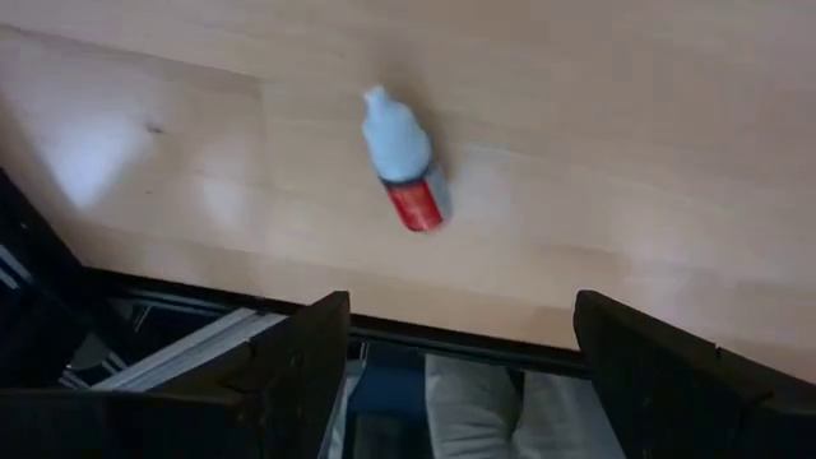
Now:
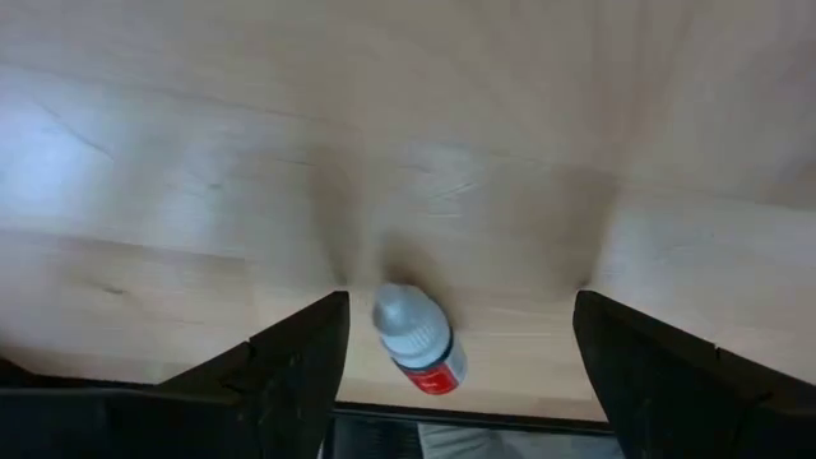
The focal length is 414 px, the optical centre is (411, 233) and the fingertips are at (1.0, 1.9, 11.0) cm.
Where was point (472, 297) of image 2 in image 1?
[462, 128]
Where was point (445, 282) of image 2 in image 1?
[435, 103]
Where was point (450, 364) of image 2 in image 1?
[433, 187]
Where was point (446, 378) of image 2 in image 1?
[429, 204]
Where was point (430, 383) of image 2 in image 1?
[412, 208]
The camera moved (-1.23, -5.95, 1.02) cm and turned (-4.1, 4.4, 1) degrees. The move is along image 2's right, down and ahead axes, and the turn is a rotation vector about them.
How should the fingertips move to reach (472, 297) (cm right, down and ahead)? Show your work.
Same point in image 1: (462, 128)
Lens distortion: small
Corrected for the turn = (462, 128) rotated by (4.1, -4.4, -1) degrees = (429, 96)
Disparity in y = 96 − 297 = -201 px
Pixels from centre = 96 − 233 = -137 px
Depth = (focal length × move down − pixels from centre × move ahead) / disparity = (414 × (-5.95) − (-137) × 1.02) / (-201) = (-2463.3 − (-139.74)) / (-201) = -2323.56 / (-201) = 11.6 cm
Right of the camera = (x − centre x) × depth / focal length = (472 − 411) × 11.6 / 414 = 1.7 cm
Down from the camera = (y − centre y) × depth / focal length = (297 − 233) × 11.6 / 414 = 1.8 cm
From the fingertips = (right, down, depth) − fingertips = (1.7, 1.8, 11.6) − (1.0, 1.9, 11.0) = (0.7, -0.1, 0.6) cm
Between the fingers? maybe
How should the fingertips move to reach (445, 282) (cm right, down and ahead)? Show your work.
Same point in image 1: (435, 103)
Lens distortion: small
Corrected for the turn = (435, 103) rotated by (4.1, -4.4, -1) degrees = (401, 70)
Disparity in y = 70 − 282 = -212 px
Pixels from centre = 70 − 233 = -163 px
Depth = (focal length × move down − pixels from centre × move ahead) / disparity = (414 × (-5.95) − (-163) × 1.02) / (-212) = (-2463.3 − (-166.26)) / (-212) = -2297.04 / (-212) = 10.8 cm
Right of the camera = (x − centre x) × depth / focal length = (445 − 411) × 10.8 / 414 = 0.9 cm
Down from the camera = (y − centre y) × depth / focal length = (282 − 233) × 10.8 / 414 = 1.3 cm
From the fingertips = (right, down, depth) − fingertips = (0.9, 1.3, 10.8) − (1.0, 1.9, 11.0) = (-0.1, -0.6, -0.2) cm
Between the fingers? yes
